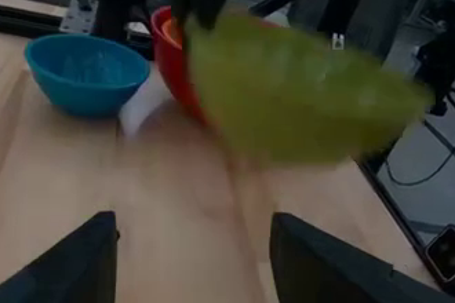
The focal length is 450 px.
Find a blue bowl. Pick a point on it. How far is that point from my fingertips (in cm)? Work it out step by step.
Where the fingertips would meet: at (204, 236), depth ≈ 11.0 cm
Blue bowl: at (91, 72), depth ≈ 60.5 cm
Ahead = object depth - fingertip depth = 60.5 - 11.0 = 49.5 cm
Right of the fingertips ≈ -10.7 cm
Down from the fingertips ≈ -13.5 cm
Straight-line distance = √(ahead² + right² + down²) = √(49.5² + (-10.7)² + (-13.5)²) = 52.4 cm
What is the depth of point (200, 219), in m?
0.451
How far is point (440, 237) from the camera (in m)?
0.456
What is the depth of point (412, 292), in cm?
6.8
